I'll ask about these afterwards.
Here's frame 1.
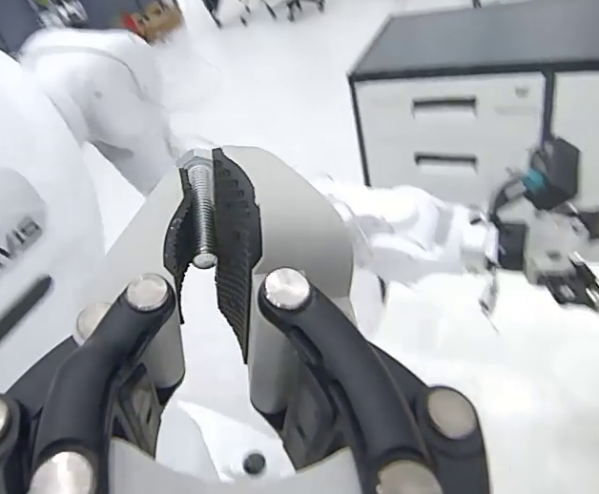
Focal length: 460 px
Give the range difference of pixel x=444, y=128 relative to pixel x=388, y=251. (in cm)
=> about 39.7cm
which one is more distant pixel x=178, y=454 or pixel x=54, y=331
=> pixel x=178, y=454
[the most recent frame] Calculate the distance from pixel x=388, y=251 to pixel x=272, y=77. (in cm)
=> about 346.6cm
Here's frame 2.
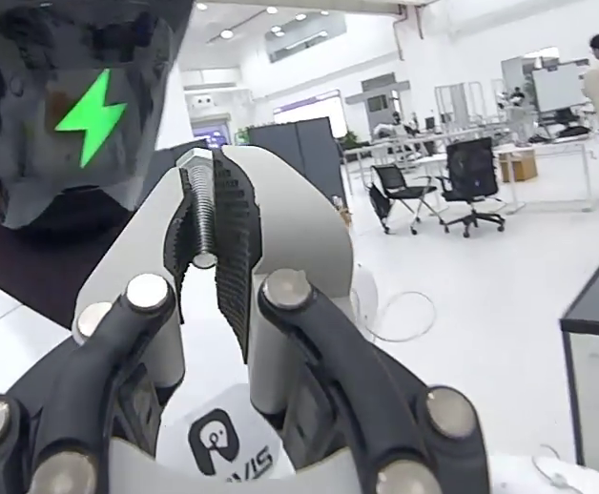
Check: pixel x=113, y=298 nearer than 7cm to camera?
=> no
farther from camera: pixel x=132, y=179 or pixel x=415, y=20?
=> pixel x=415, y=20
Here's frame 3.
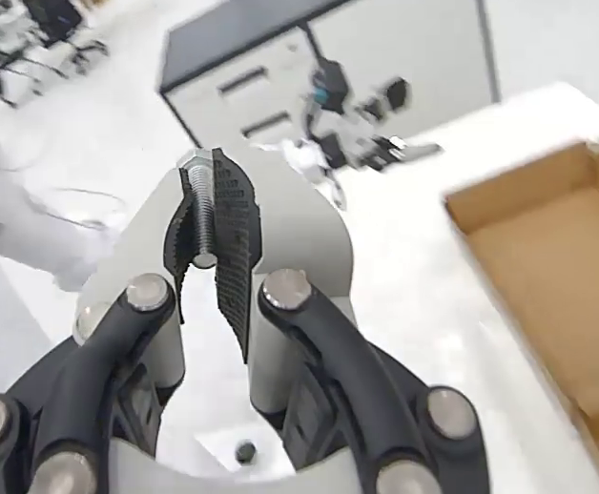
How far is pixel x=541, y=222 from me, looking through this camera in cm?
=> about 68.8cm
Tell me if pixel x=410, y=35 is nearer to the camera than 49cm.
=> no
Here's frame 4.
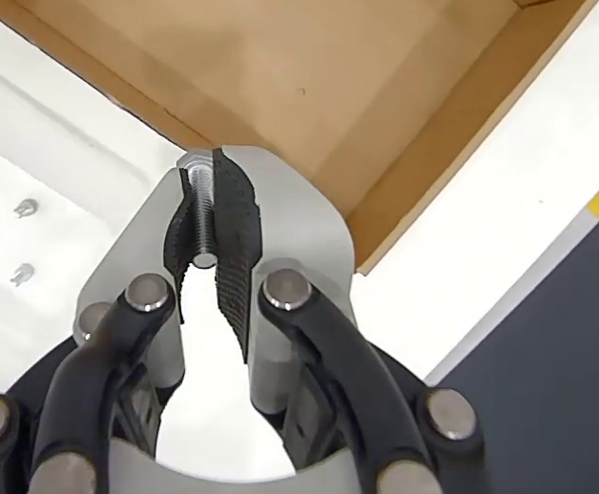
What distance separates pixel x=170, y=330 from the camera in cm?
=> about 8.7cm
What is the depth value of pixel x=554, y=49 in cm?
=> about 25.3cm
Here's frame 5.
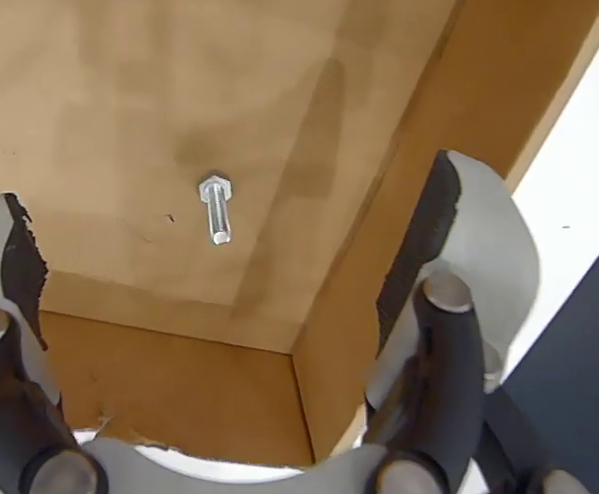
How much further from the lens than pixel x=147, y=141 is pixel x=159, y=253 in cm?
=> about 3.1cm
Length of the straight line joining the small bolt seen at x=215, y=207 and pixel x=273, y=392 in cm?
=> about 10.1cm
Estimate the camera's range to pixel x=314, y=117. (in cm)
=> about 18.6cm
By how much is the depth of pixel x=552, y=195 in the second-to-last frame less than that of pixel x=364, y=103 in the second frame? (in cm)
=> 685.9cm
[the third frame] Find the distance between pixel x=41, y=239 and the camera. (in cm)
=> about 55.6cm
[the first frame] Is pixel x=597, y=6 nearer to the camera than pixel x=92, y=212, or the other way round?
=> pixel x=92, y=212
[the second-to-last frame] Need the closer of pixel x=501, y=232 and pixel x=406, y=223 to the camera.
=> pixel x=406, y=223
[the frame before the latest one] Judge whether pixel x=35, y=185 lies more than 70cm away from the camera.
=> no
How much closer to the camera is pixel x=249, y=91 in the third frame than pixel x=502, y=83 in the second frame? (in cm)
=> 620.0cm
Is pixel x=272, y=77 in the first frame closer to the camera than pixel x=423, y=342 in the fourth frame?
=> no
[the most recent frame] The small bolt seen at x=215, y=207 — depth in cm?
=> about 19.2cm
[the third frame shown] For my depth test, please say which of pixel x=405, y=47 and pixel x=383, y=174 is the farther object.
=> pixel x=405, y=47
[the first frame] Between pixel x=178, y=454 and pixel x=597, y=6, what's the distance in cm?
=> about 107.1cm
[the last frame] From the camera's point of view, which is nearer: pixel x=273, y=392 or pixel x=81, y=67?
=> pixel x=81, y=67
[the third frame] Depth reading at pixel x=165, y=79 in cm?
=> about 98.5cm
